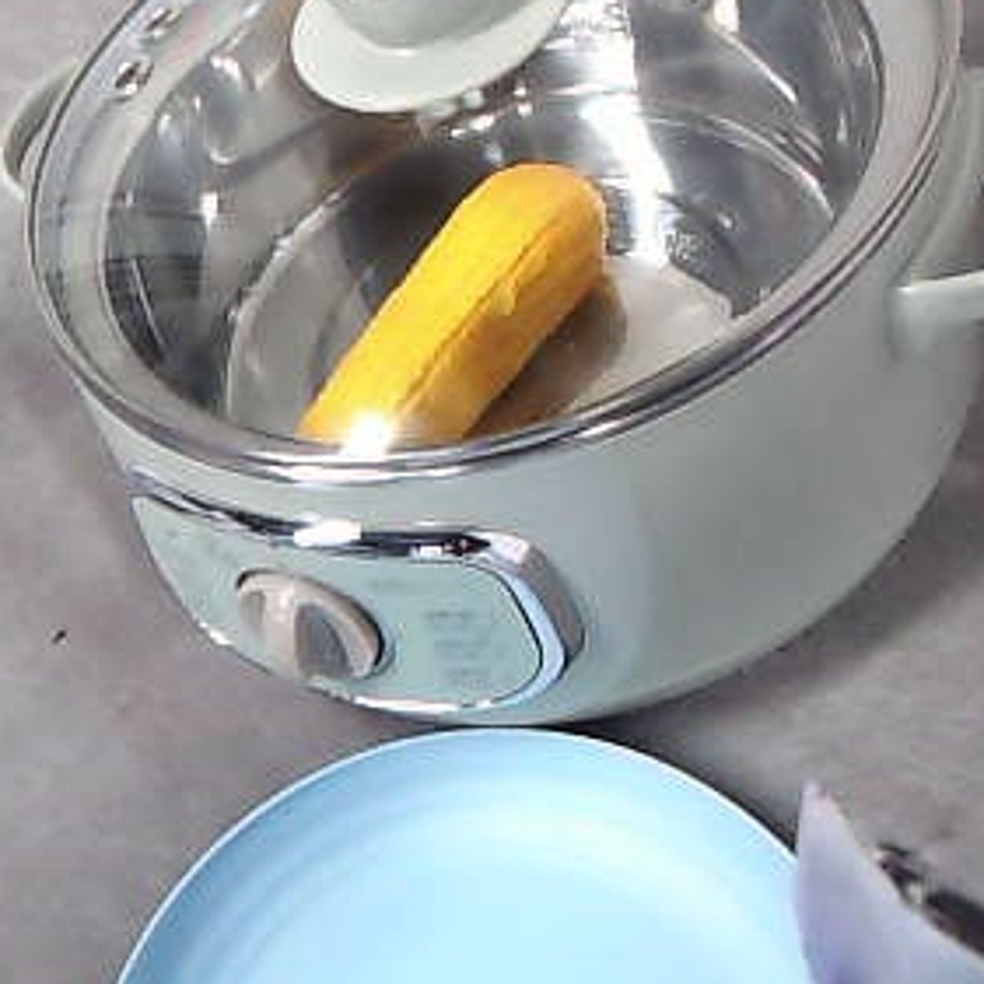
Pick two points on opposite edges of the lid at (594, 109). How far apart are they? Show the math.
True size: about 23.9 cm
Endpoints: (31, 239), (959, 25)
Size in the image = sqrt((959 - 31)^2 + (239 - 25)^2) = 952 px
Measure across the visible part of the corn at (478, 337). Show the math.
True size: about 4.2 cm
Endpoints: (407, 275), (518, 372)
Size in the image = sqrt((518 - 407)^2 + (372 - 275)^2) = 147 px
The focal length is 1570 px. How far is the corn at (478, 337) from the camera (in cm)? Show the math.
Depth = focal length * true size / size in the image = 1570 * 4.2 / 147 = 44.9 cm
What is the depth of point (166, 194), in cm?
47.4
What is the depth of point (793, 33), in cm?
42.6
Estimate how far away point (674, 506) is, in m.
0.359
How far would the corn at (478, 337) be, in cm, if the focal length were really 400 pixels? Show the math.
Depth = focal length * true size / size in the image = 400 * 4.2 / 147 = 11.4 cm
